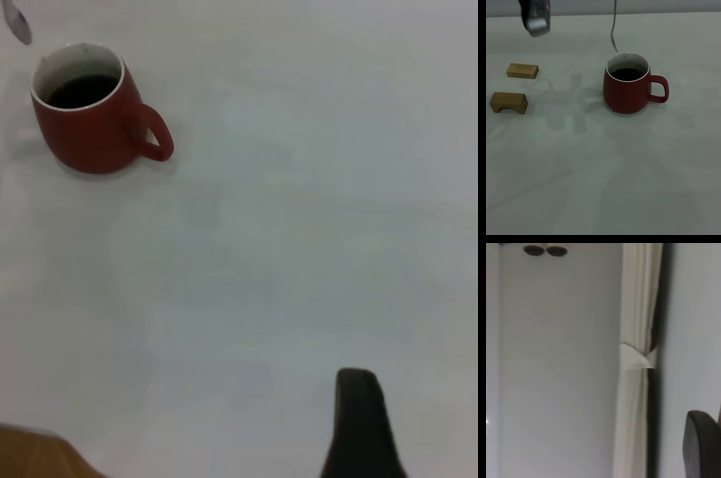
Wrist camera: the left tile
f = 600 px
Query: Could you tell me the width of the cup at pixel (90,124)? Measure in inches. Leave out the unit.
Result: 3.7
